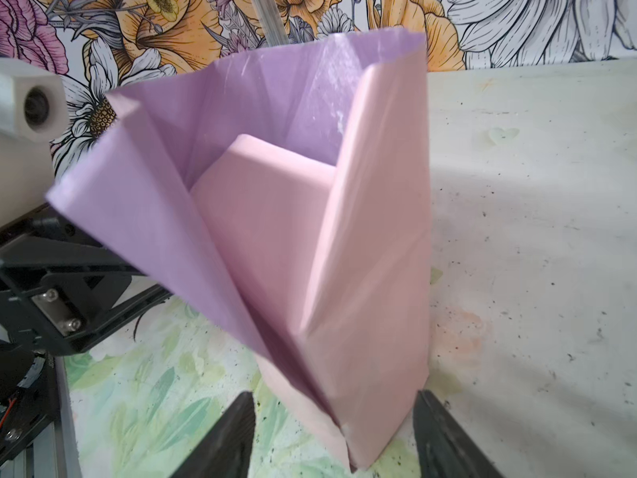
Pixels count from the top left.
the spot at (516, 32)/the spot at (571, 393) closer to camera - The spot at (571, 393)
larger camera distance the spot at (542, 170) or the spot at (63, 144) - The spot at (63, 144)
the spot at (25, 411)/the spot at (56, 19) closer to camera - The spot at (25, 411)
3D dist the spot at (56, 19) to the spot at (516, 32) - 774 millimetres
